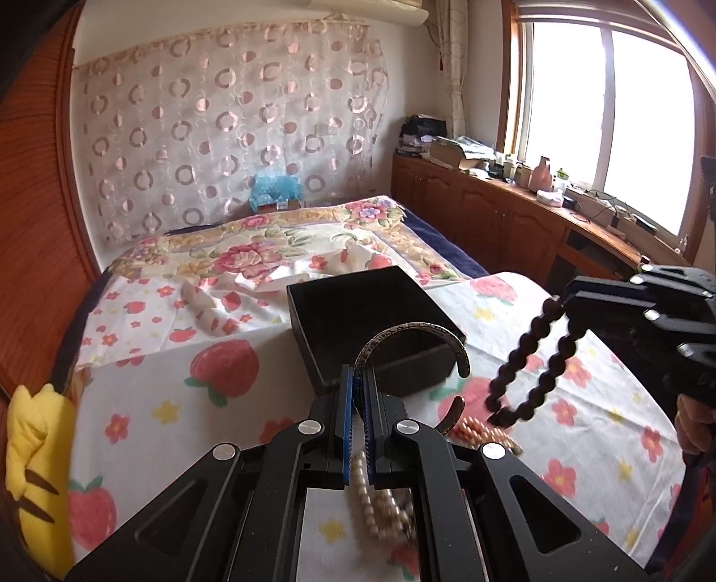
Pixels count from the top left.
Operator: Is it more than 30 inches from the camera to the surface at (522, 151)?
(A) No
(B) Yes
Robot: B
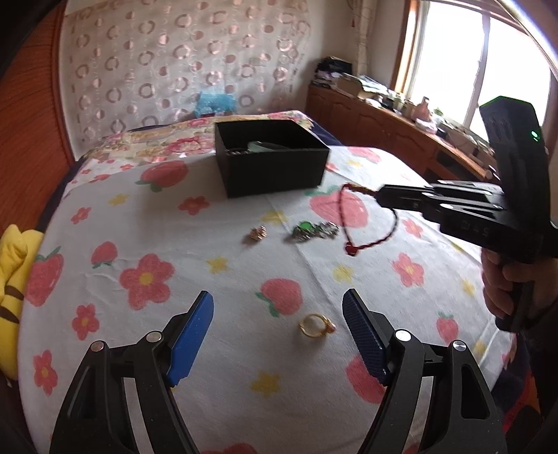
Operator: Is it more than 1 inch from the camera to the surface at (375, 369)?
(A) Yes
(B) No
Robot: A
